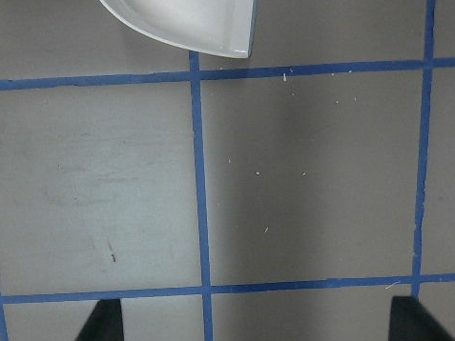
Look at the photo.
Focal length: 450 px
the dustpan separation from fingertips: 14.1 inches
